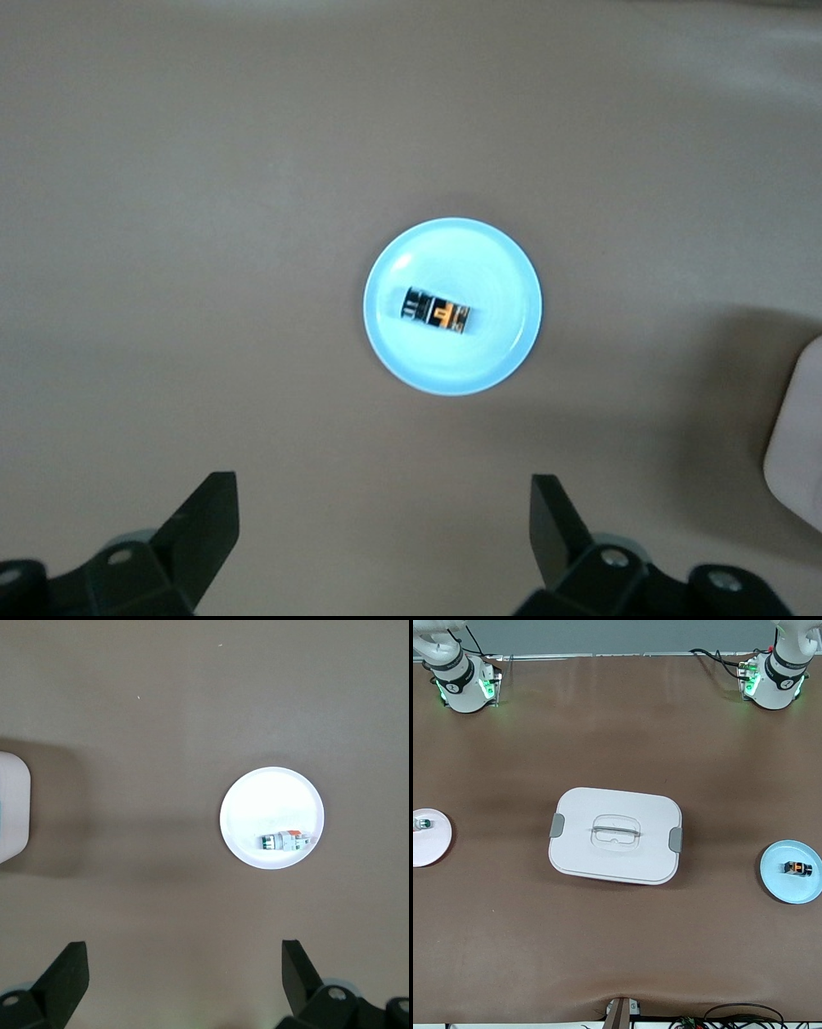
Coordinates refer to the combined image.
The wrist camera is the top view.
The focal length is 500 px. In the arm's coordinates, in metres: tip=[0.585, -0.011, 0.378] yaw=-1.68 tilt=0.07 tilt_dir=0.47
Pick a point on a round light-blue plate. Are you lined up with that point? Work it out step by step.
Round light-blue plate: at (504, 336)
Spot straight below the gripper: (419, 359)
Error right in the picture ≈ 0.091 m
Error up in the picture ≈ 0.023 m
Picture right, in the arm's axes = (cos(yaw), sin(yaw)) = (cos(-1.68), sin(-1.68)) = (-0.109, -0.994)
Picture up, in the arm's axes = (-sin(yaw), cos(yaw)) = (0.994, -0.109)
Move = error right * picture right + error up * picture up = 0.091 * (-0.109, -0.994) + 0.023 * (0.994, -0.109) = (0.013, -0.093) m
New position = tip + move = (0.585, -0.011) + (0.013, -0.093) = (0.598, -0.104) m
Distance to move = sqrt(0.013^2 + (-0.093)^2) = 0.094 m
Lined up (within 0.02 m)? 0.094 >= 0.02, so no
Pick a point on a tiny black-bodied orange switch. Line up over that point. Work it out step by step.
Tiny black-bodied orange switch: at (434, 312)
Spot straight below the gripper: (419, 359)
Error right in the picture ≈ 0.019 m
Error up in the picture ≈ 0.051 m
Picture right, in the arm's axes = (cos(yaw), sin(yaw)) = (cos(-1.68), sin(-1.68)) = (-0.109, -0.994)
Picture up, in the arm's axes = (-sin(yaw), cos(yaw)) = (0.994, -0.109)
Move = error right * picture right + error up * picture up = 0.019 * (-0.109, -0.994) + 0.051 * (0.994, -0.109) = (0.049, -0.024) m
New position = tip + move = (0.585, -0.011) + (0.049, -0.024) = (0.634, -0.035) m
Distance to move = sqrt(0.049^2 + (-0.024)^2) = 0.055 m
Already lined up (within 0.02 m)? 0.055 >= 0.02, so no
